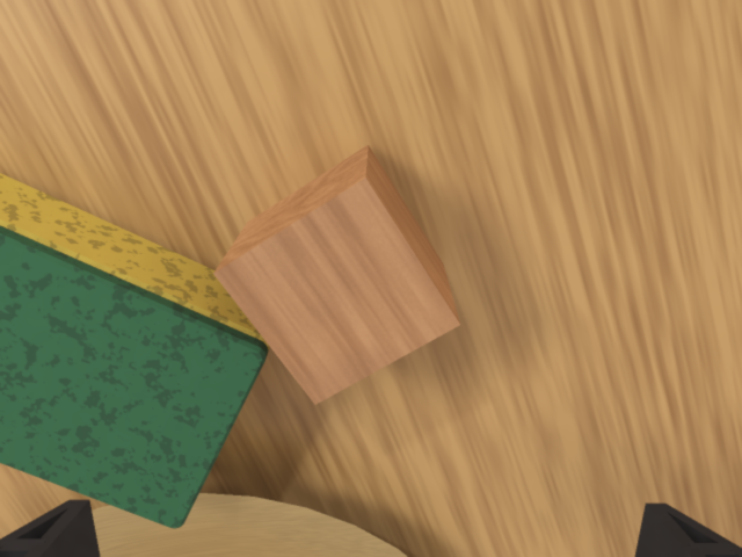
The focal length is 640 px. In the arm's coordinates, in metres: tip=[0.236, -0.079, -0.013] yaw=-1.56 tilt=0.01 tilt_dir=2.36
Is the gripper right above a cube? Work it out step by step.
Cube: pixel (340, 277)
Where the gripper would land: (371, 329)
Gap right in the image ≈ -0.008 m
Gap up in the image ≈ 0.014 m
Image right, in the arm's axes = (cos(yaw), sin(yaw)) = (cos(-1.56), sin(-1.56)) = (0.011, -1.000)
Image up, in the arm's axes = (-sin(yaw), cos(yaw)) = (1.000, 0.011)
Move = gap right × image right + gap up × image up = -0.008 × (0.011, -1.000) + 0.014 × (1.000, 0.011) = (0.014, 0.008) m
Target = tip + move = (0.236, -0.079) + (0.014, 0.008) = (0.250, -0.071) m
Distance to move = √(0.014² + 0.008²) = 0.016 m
Lined up (within 0.02 m)? 0.016 < 0.02, so yes
